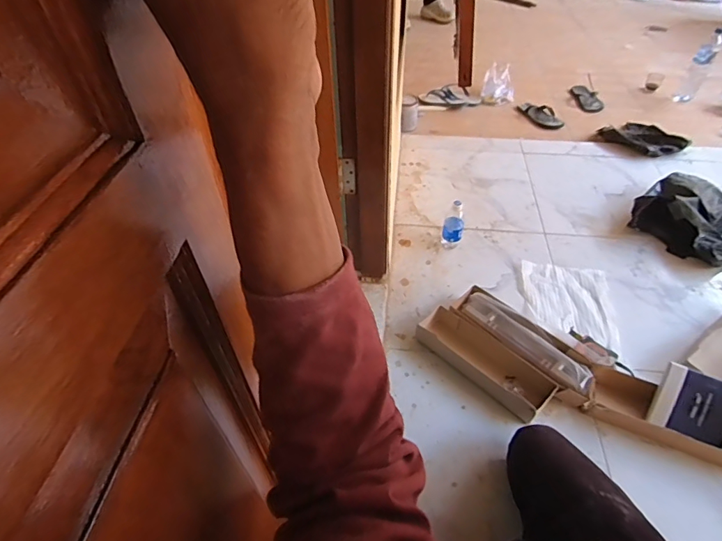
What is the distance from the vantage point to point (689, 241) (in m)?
1.309

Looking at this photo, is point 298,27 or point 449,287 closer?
point 298,27

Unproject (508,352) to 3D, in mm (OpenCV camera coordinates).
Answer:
(369, 205, 1079)

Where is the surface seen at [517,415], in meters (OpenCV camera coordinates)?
(0.361, 0.335, 0.993)

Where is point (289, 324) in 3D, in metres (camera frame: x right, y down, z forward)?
(-0.035, 0.026, 0.211)

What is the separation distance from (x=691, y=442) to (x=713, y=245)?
0.688 m

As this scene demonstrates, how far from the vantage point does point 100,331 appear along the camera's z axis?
0.179m

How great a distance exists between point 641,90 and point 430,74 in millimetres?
1078

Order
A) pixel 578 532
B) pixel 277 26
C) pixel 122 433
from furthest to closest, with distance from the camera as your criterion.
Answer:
pixel 578 532 → pixel 122 433 → pixel 277 26

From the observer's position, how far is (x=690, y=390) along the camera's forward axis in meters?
0.954

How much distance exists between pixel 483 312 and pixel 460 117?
3.837 ft

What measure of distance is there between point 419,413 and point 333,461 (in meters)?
0.821

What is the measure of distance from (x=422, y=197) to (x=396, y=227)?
18.4 centimetres

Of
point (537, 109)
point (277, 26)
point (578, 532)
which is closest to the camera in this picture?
point (277, 26)

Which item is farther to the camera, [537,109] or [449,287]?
[537,109]

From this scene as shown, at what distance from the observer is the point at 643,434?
0.957 metres

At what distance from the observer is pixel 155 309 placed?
0.232 meters

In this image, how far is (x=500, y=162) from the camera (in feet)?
5.611

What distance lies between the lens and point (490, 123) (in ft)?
6.412

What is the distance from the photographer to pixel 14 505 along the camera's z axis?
14.3 cm

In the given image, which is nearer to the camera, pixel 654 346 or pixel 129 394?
pixel 129 394

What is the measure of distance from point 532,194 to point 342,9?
1.051 meters

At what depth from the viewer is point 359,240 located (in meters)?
1.162
